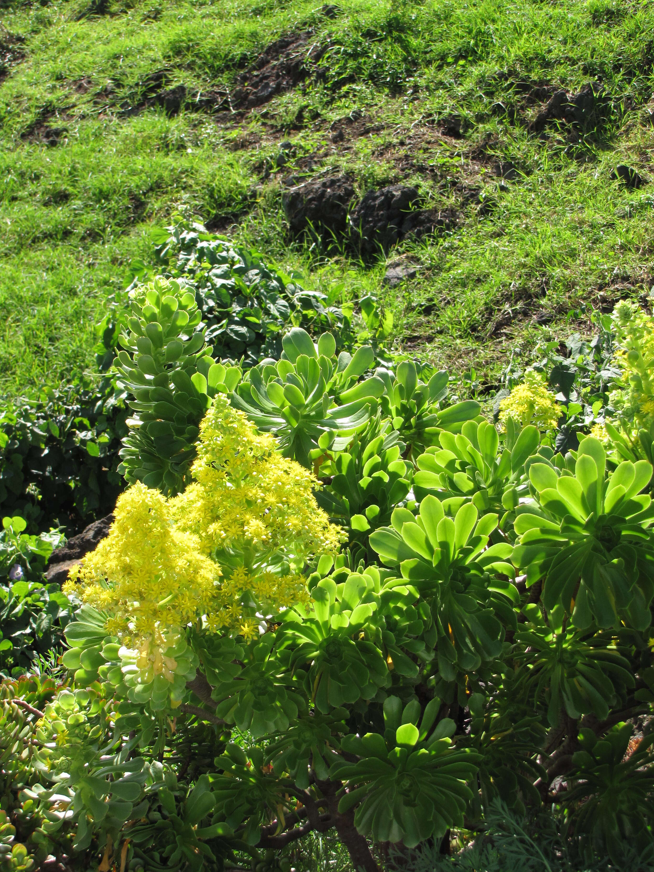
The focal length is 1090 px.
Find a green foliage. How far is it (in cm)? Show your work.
Position in the image: (166, 384)
Edges: (163, 490), (170, 281)
Apparent span = √((170 - 163)² + (490 - 281)²) = 209 px
True span ≈ 30.5 cm
Distance = focal length × true span / apparent span = 1090 × 30.5 / 209 = 159.1 cm
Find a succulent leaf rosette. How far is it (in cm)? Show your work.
Position in the image: (454, 577)
Edges: (421, 502), (491, 657)
Apparent span = √((491 - 421)² + (657 - 502)²) = 170 px
True span ≈ 21.3 cm
Distance = focal length × true span / apparent span = 1090 × 21.3 / 170 = 136.6 cm
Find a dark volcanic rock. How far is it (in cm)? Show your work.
Position in the image: (394, 218)
Edges: (351, 223), (454, 212)
Apparent span = √((454 - 351)² + (223 - 212)²) = 104 px
True span ≈ 32.2 cm
Distance = focal length × true span / apparent span = 1090 × 32.2 / 104 = 337.5 cm
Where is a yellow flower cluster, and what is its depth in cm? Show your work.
Position in the image: (208, 543)
Edges: (109, 619), (305, 470)
Apparent span = √((305 - 109)² + (619 - 470)²) = 246 px
True span ≈ 30.1 cm
Distance = focal length × true span / apparent span = 1090 × 30.1 / 246 = 133.4 cm
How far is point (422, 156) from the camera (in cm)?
349.6
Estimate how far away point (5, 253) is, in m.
3.864
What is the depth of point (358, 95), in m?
3.973
